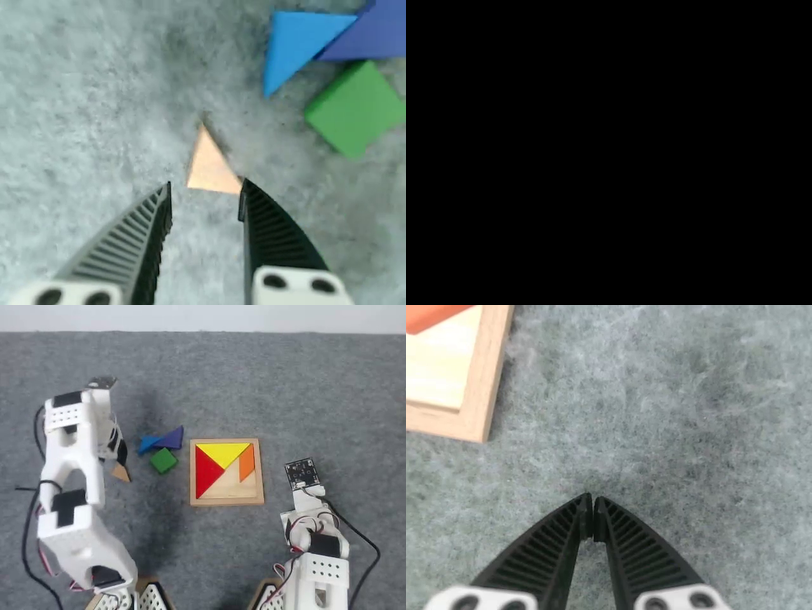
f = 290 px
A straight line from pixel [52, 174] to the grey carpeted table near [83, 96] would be 1.8in long.
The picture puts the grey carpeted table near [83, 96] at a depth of 5.0in.
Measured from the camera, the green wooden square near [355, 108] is 5.1in away.
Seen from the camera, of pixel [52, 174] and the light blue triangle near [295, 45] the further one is pixel [52, 174].
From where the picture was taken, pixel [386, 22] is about 4.7in away.
